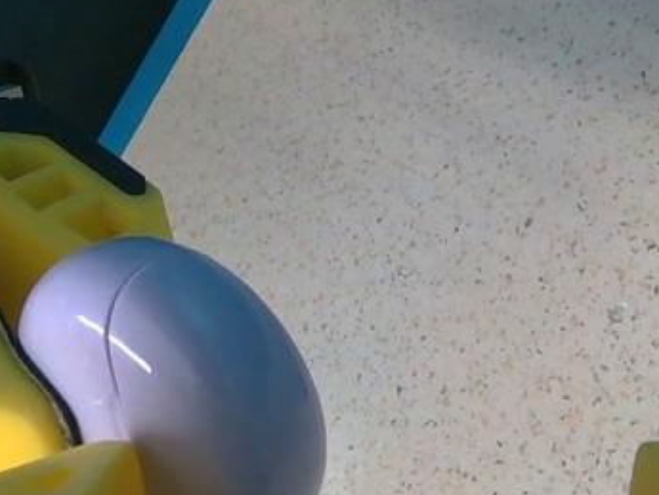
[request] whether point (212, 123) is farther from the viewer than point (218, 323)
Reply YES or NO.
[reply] YES.
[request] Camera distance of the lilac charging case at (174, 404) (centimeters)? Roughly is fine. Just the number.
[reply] 9
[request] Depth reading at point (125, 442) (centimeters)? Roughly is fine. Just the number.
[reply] 9
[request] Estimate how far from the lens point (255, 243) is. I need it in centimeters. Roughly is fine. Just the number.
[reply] 49
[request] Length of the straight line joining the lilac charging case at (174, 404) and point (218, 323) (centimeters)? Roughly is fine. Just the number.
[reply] 1
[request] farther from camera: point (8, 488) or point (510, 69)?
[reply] point (510, 69)
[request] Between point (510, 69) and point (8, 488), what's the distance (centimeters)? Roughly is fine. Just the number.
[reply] 35
